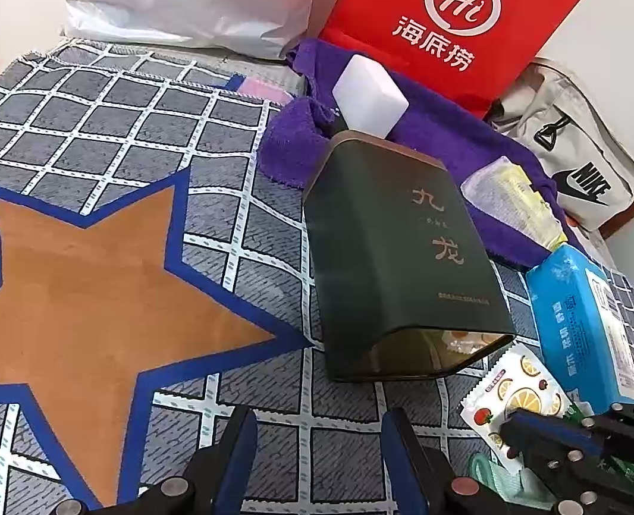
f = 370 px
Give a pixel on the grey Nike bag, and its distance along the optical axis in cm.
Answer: (575, 167), 42.3 cm
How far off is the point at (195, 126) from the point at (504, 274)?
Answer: 27.1 cm
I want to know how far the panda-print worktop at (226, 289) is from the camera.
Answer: I'd need a view that shows the panda-print worktop, and this one doesn't.
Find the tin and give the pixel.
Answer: (402, 269)
